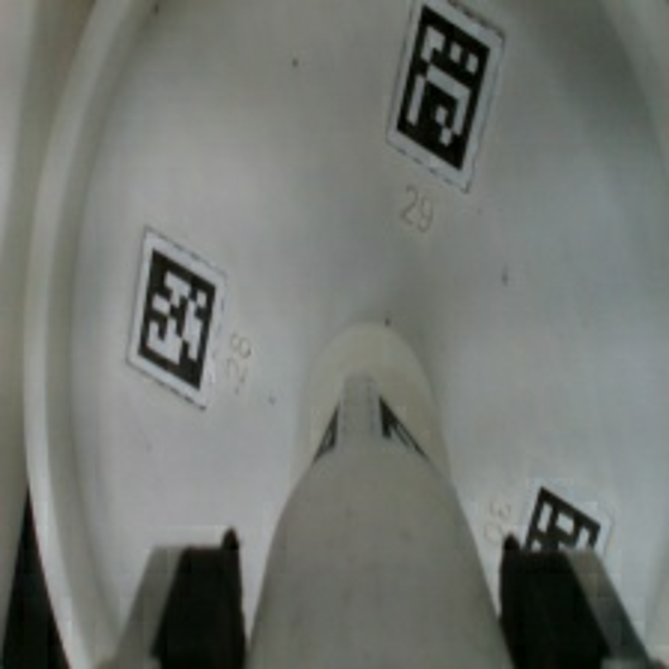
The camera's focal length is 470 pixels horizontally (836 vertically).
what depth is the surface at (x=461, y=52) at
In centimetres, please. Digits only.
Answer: 12.9
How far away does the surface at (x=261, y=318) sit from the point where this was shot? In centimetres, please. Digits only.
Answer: 14.2
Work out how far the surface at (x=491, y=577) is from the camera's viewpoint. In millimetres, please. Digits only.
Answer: 149
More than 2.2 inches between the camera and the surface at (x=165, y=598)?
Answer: yep
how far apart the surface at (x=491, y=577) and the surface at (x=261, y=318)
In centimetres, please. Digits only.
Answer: 8.5
